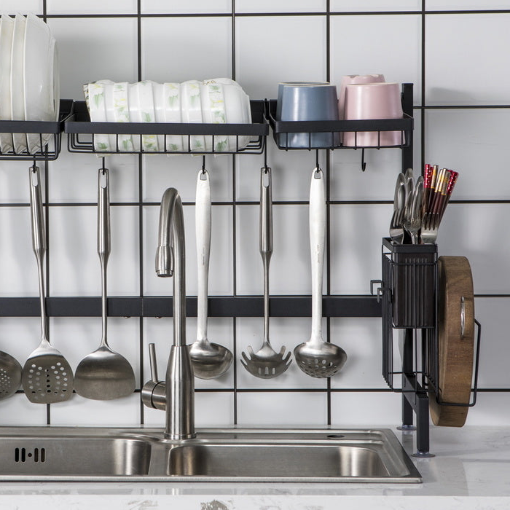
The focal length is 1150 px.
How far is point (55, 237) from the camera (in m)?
1.799
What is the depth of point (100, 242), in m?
1.750
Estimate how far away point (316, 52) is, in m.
1.783
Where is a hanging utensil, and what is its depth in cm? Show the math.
Position in the image: (44, 357)
Edges: (33, 165), (49, 403)
Span in pixels = √((49 - 33)² + (403 - 165)²) = 239 px
Physical span ≈ 36.9 cm
Depth = focal length · physical span / span in pixels = 1150 · 36.9 / 239 = 177.6 cm
